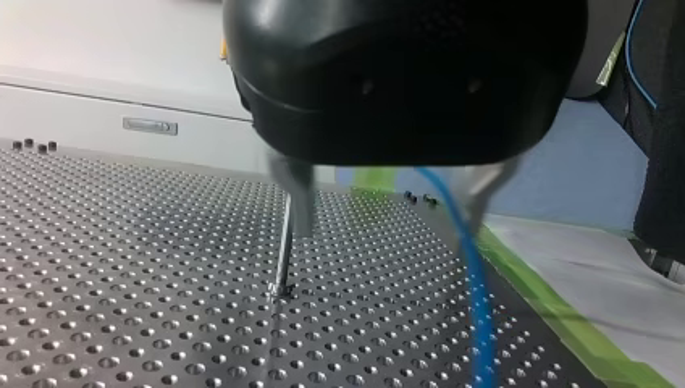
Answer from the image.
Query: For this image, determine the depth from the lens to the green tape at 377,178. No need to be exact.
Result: 77 cm
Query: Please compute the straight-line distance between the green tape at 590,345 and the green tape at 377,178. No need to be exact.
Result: 46 cm
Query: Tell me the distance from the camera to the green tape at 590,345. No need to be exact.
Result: 34 cm
